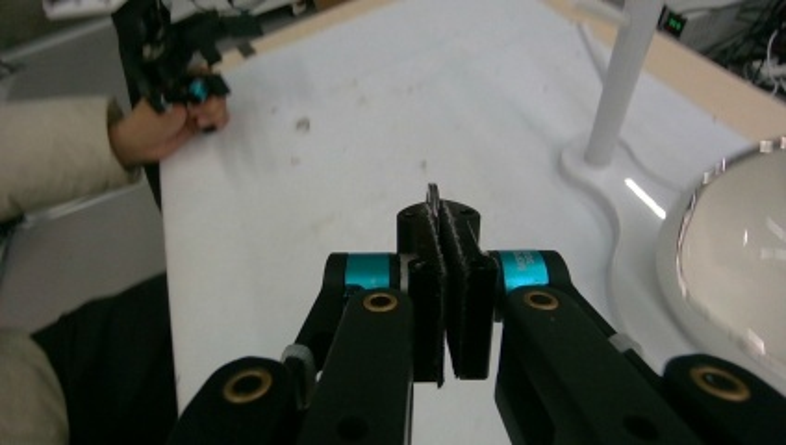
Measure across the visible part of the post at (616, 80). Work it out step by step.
Actual size: about 2.0 cm
Endpoints: (606, 77), (635, 85)
Apparent size = sqrt((635 - 606)^2 + (85 - 77)^2) = 30 px
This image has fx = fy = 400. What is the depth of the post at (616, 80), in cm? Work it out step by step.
Depth = focal length * actual size / apparent size = 400 * 2.0 / 30 = 26.7 cm
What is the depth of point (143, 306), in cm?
47.0
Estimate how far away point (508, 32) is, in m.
0.472
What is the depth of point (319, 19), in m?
0.595
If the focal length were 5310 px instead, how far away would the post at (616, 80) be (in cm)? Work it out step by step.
Depth = focal length * actual size / apparent size = 5310 * 2.0 / 30 = 354.0 cm
